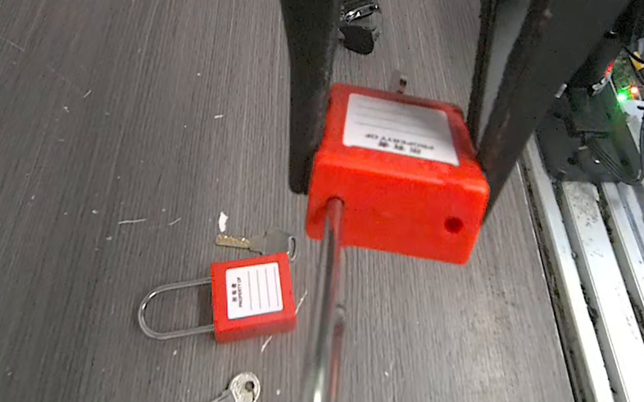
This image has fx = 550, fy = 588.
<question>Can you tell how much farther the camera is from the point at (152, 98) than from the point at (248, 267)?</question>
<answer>3.2in</answer>
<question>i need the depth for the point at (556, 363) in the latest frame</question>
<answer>13.2in</answer>
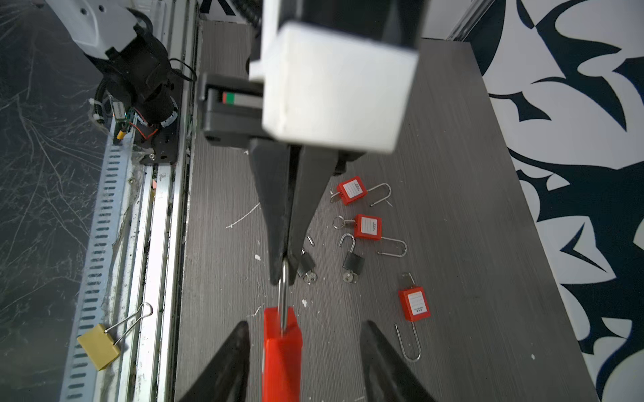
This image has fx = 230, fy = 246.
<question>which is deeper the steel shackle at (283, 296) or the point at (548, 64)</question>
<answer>the point at (548, 64)</answer>
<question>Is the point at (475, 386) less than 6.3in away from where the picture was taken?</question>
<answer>no</answer>
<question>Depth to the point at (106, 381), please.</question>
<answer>12.0in</answer>
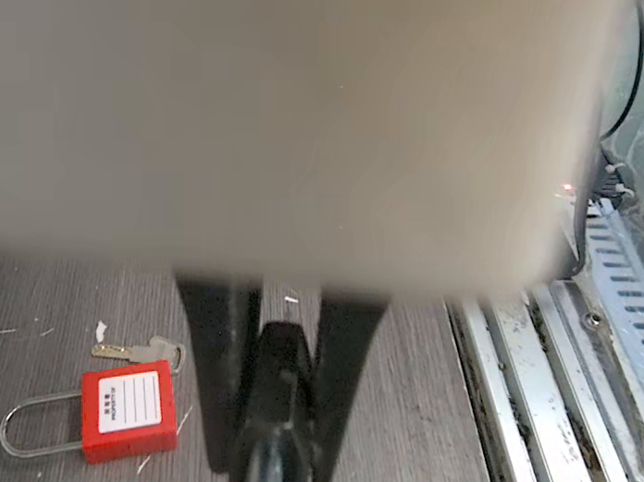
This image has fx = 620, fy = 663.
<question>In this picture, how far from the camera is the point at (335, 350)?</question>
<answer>4.3in</answer>
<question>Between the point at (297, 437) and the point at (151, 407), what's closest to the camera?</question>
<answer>the point at (297, 437)</answer>
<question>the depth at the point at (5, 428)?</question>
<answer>12.2in</answer>
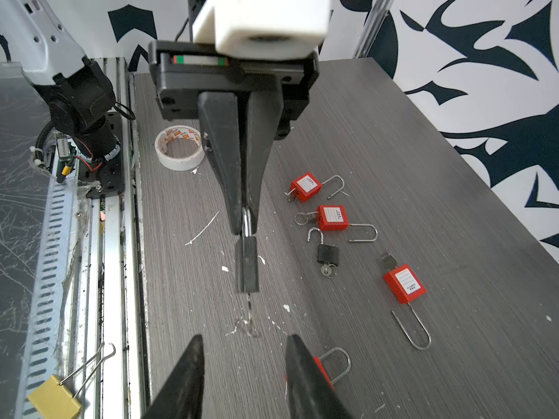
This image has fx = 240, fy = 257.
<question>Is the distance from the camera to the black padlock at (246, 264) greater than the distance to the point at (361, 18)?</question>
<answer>no</answer>
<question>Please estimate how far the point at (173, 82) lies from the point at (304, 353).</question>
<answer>5.3in</answer>
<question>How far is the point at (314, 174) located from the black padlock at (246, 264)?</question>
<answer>15.3in</answer>
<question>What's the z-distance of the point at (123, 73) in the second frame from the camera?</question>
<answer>11.7in</answer>
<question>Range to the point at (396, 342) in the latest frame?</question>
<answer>14.2in</answer>
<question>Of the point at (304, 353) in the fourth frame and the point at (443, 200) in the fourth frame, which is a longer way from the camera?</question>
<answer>the point at (443, 200) in the fourth frame</answer>
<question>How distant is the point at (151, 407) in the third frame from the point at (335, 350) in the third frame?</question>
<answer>8.9in</answer>
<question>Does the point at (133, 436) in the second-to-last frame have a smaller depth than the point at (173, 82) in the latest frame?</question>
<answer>no</answer>
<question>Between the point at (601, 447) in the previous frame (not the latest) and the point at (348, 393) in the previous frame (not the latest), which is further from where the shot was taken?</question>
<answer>the point at (601, 447) in the previous frame (not the latest)</answer>
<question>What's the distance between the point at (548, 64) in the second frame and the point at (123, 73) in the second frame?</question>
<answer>31.0in</answer>
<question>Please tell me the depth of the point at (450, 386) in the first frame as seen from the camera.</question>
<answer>12.8in</answer>
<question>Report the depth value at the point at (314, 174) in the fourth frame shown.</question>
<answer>19.4in</answer>
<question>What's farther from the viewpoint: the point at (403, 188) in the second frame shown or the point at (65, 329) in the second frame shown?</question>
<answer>the point at (403, 188) in the second frame shown</answer>
